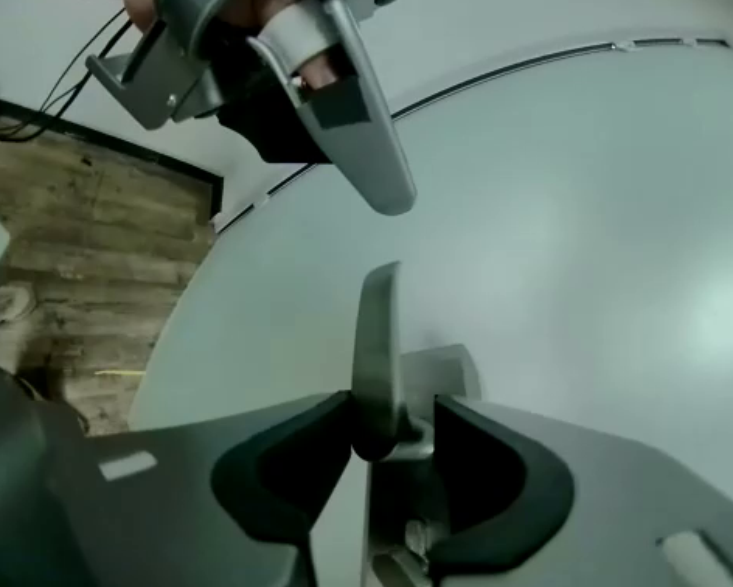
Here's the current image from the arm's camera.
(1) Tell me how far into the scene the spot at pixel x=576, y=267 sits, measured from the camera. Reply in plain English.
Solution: The spot at pixel x=576, y=267 has a depth from the camera of 13.6 inches.
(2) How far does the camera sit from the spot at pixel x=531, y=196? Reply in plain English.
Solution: The depth of the spot at pixel x=531, y=196 is 15.5 inches.
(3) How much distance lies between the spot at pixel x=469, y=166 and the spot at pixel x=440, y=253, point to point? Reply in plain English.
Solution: The vector from the spot at pixel x=469, y=166 to the spot at pixel x=440, y=253 has a length of 8.5 inches.
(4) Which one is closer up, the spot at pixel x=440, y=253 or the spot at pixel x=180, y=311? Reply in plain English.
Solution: Of the spot at pixel x=440, y=253 and the spot at pixel x=180, y=311, the camera is closer to the spot at pixel x=440, y=253.
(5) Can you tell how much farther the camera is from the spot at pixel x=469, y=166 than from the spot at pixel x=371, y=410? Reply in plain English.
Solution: From the camera, the spot at pixel x=469, y=166 is more distant than the spot at pixel x=371, y=410 by 14.6 inches.
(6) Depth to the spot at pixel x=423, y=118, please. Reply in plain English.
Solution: The spot at pixel x=423, y=118 is at a depth of 20.4 inches.
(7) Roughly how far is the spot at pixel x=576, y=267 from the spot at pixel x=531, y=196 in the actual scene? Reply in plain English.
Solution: The straight-line distance between the spot at pixel x=576, y=267 and the spot at pixel x=531, y=196 is 6.9 inches.
